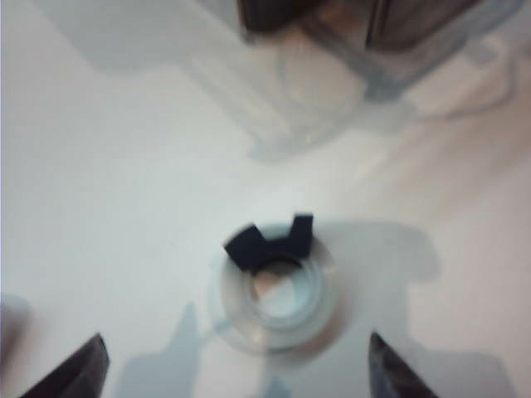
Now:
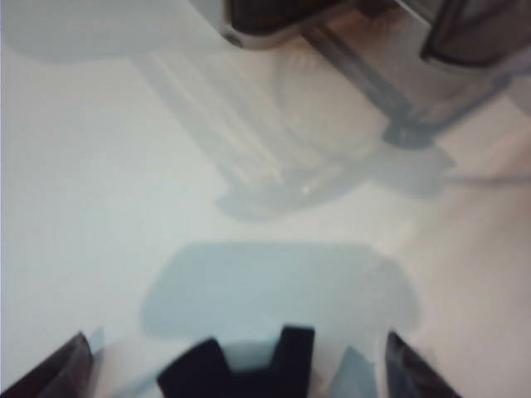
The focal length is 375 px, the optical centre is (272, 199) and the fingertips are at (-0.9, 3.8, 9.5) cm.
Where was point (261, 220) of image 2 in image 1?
[277, 161]
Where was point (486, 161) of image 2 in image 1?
[444, 103]
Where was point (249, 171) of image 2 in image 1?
[266, 130]
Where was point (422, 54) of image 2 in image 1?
[366, 44]
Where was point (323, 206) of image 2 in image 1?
[321, 148]
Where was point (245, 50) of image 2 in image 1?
[257, 46]
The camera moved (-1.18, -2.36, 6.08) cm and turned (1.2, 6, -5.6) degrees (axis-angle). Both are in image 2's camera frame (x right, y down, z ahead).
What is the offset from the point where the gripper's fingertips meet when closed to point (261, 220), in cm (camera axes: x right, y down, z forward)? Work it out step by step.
In image 1: (277, 161)
Lens distortion: small
With the camera's turn undone = (277, 161) rotated by (-1.2, -6, 5.6) degrees = (241, 168)
Shift in y = 168 - 220 = -52 px
Pixels from centre = 168 - 199 = -31 px
Depth = (focal length × move down - pixels from centre × move ahead) / shift = (375 × (-2.36) - (-31) × 6.08) / (-52) = (-885 - (-188.48)) / (-52) = -696.52 / (-52) = 13.4 cm
Right of the camera = (x - centre x) × depth / focal length = (261 - 272) × 13.4 / 375 = -0.4 cm
Down from the camera = (y - centre y) × depth / focal length = (220 - 199) × 13.4 / 375 = 0.8 cm
Offset = (right, down, depth) - fingertips = (-0.4, 0.8, 13.4) - (-0.9, 3.8, 9.5) = (0.5, -3.0, 3.9) cm
Between the fingers? no
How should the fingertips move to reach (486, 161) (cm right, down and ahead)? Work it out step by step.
In image 1: (444, 103)
Lens distortion: small
With the camera's turn undone = (444, 103) rotated by (-1.2, -6, 5.6) degrees = (406, 130)
Shift in x = 406 - 486 = -80 px
Pixels from centre = 406 - 272 = 134 px
Depth = (focal length × move right - pixels from centre × move ahead) / shift = (375 × (-1.18) - 134 × 6.08) / (-80) = (-442.5 - 814.72) / (-80) = -1257.22 / (-80) = 15.7 cm
Right of the camera = (x - centre x) × depth / focal length = (486 - 272) × 15.7 / 375 = 9.0 cm
Down from the camera = (y - centre y) × depth / focal length = (161 - 199) × 15.7 / 375 = -1.6 cm
Offset = (right, down, depth) - fingertips = (9.0, -1.6, 15.7) - (-0.9, 3.8, 9.5) = (9.9, -5.4, 6.2) cm
Between the fingers? no
